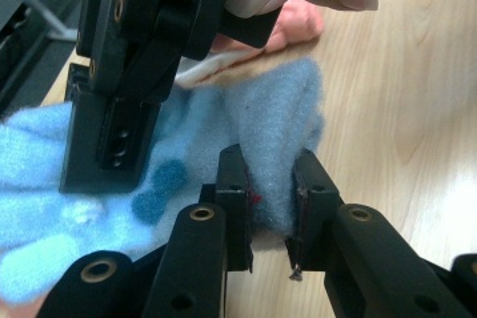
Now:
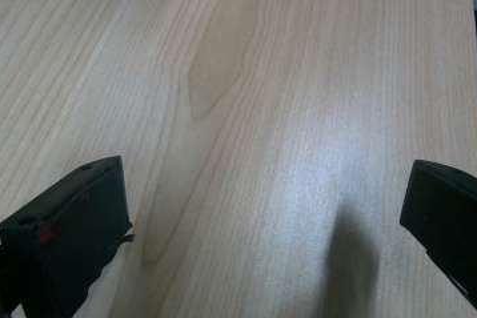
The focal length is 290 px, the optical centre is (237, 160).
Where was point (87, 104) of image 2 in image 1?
[347, 158]
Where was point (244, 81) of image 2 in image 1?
[428, 137]
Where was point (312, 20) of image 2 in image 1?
[465, 93]
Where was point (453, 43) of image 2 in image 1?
out of view
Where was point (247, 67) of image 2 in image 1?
[428, 129]
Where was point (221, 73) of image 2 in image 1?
[413, 134]
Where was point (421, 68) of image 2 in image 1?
out of view
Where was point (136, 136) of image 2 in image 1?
[376, 172]
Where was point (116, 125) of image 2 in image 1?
[364, 167]
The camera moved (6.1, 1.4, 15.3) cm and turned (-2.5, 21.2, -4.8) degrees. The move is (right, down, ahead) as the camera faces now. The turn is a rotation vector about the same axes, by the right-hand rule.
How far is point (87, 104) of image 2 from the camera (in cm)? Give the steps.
Match in image 1: (347, 158)
Lens distortion: small
Without the rotation = (347, 158) rotated by (2.5, -21.2, 4.8) degrees = (235, 150)
Disparity in x = 235 - 87 = 148 px
Pixels from centre = 235 - 237 = -2 px
Depth = (focal length * move right - pixels from centre * move ahead) / disparity = (290 * 6.1 - (-2) * 15.3) / 148 = (1769 - (-30.6)) / 148 = 1799.6 / 148 = 12.2 cm
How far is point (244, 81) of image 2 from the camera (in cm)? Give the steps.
Match in image 1: (428, 137)
Lens distortion: small
Without the rotation = (428, 137) rotated by (2.5, -21.2, 4.8) degrees = (301, 138)
Disparity in x = 301 - 244 = 57 px
Pixels from centre = 301 - 237 = 64 px
Depth = (focal length * move right - pixels from centre * move ahead) / disparity = (290 * 6.1 - 64 * 15.3) / 57 = (1769 - 979.2) / 57 = 789.8 / 57 = 13.9 cm
